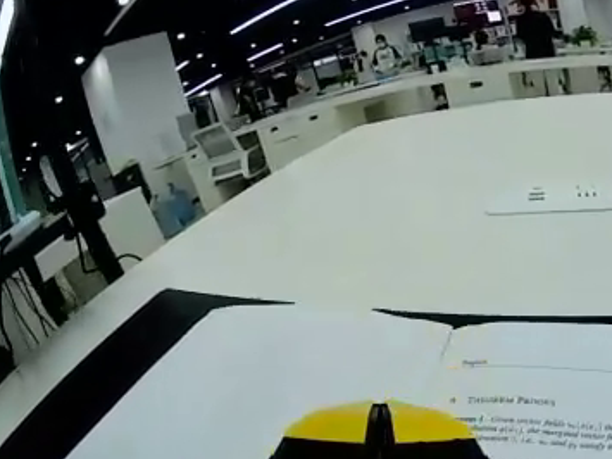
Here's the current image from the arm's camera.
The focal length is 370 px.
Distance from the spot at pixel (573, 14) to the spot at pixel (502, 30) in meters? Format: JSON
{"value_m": 2.28}
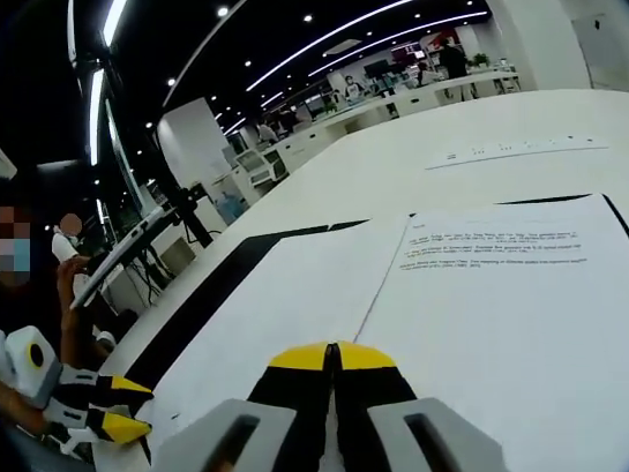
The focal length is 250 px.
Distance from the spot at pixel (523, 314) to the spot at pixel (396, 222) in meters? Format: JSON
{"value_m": 0.14}
